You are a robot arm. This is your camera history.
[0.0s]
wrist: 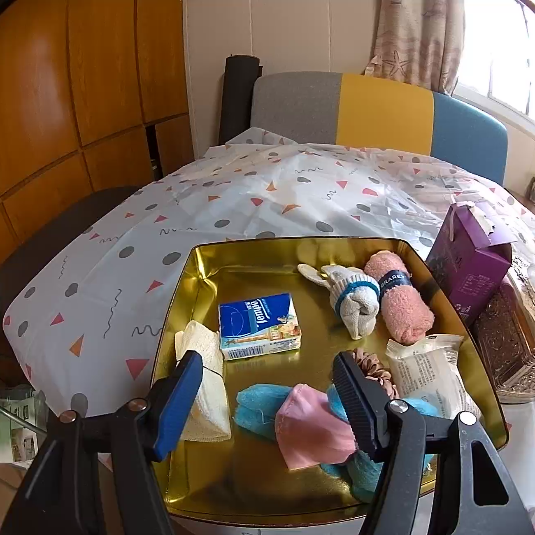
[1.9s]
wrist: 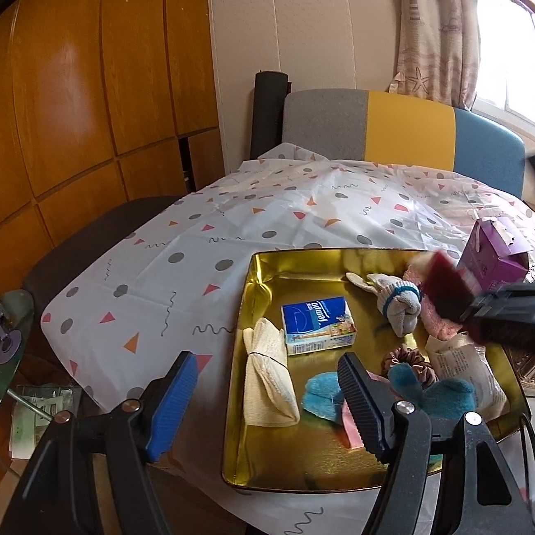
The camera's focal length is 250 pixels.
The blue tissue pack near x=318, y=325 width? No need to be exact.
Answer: Around 7 cm
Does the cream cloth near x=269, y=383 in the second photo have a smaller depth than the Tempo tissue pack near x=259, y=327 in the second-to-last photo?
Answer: Yes
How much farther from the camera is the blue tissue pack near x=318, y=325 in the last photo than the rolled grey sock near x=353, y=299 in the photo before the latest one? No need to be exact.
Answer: 4 cm
